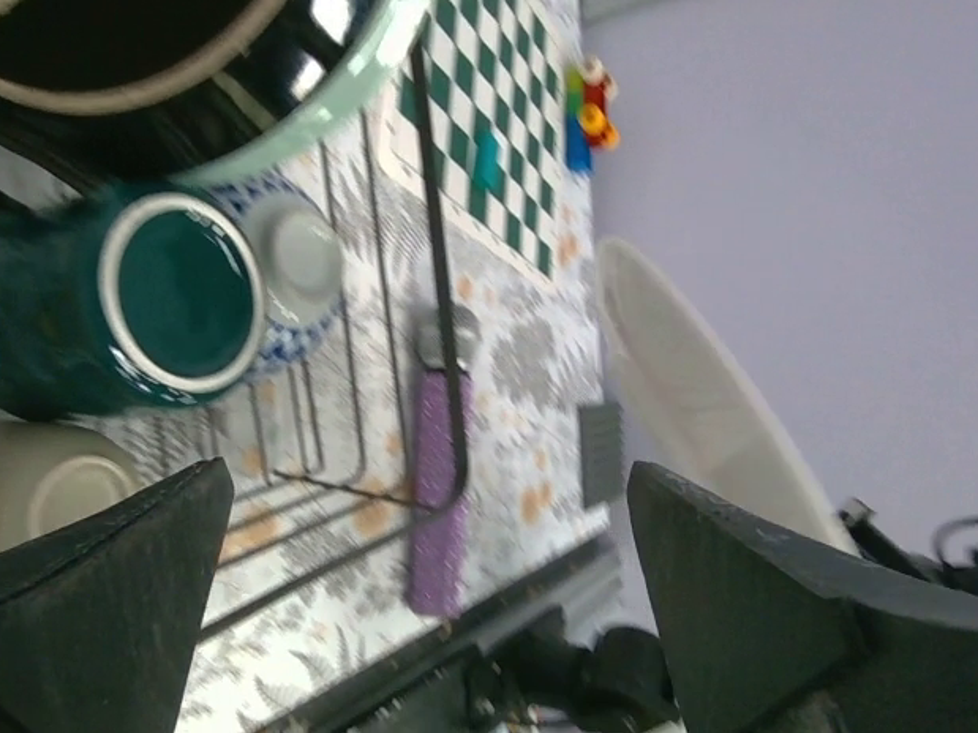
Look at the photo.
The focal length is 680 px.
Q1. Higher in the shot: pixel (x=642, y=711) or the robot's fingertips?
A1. the robot's fingertips

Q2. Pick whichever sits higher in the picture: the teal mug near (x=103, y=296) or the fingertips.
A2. the teal mug near (x=103, y=296)

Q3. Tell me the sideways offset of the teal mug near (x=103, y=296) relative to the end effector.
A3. left 10.1 centimetres

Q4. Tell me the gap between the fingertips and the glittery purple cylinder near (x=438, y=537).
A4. 37.4 centimetres

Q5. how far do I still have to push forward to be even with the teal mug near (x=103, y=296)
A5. 7.5 centimetres

